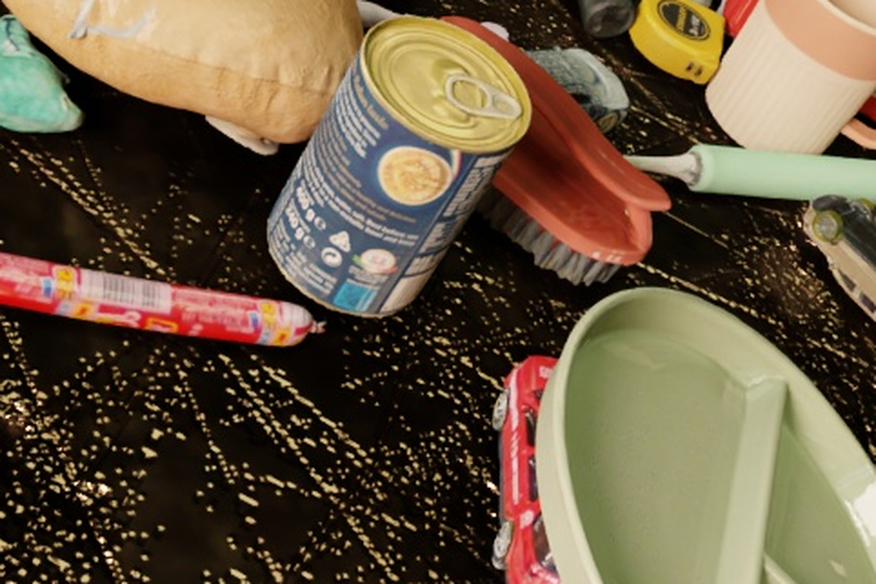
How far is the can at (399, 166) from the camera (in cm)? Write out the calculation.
Opposite edges: (464, 29), (318, 302)
Actual span parallel to the image plane ≈ 13.0 cm
Span in pixels = √((464 - 318)² + (302 - 29)²) = 310 px
Focal length ≈ 1670 px
Depth = focal length × actual span / span in pixels = 1670 × 13.0 / 310 = 70.0 cm
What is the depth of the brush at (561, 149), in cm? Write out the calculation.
Opposite edges: (442, 19), (652, 229)
Actual span parallel to the image plane ≈ 14.1 cm
Span in pixels = √((652 - 442)² + (229 - 19)²) = 297 px
Depth = focal length × actual span / span in pixels = 1670 × 14.1 / 297 = 79.3 cm
